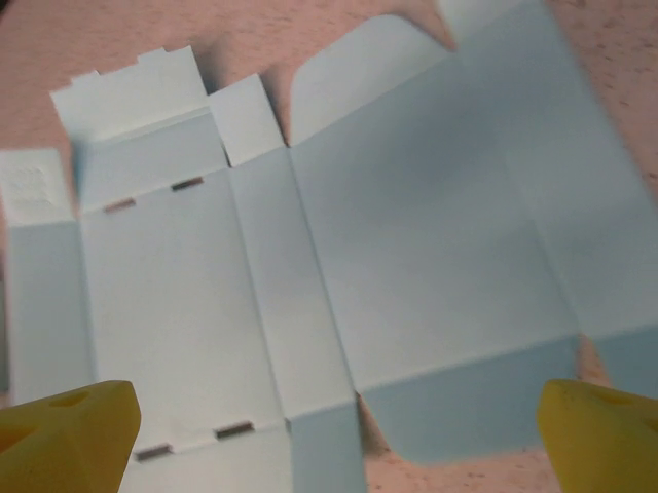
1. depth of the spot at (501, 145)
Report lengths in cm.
Around 17.8 cm.
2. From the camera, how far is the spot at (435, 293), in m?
Its depth is about 0.184 m.
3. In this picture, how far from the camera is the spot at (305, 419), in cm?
I'd estimate 20.7 cm.
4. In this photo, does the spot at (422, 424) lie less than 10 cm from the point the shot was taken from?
No.
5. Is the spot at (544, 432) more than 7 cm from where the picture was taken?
Yes.
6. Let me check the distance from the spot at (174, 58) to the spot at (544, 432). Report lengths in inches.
Roughly 11.7 in in a straight line.
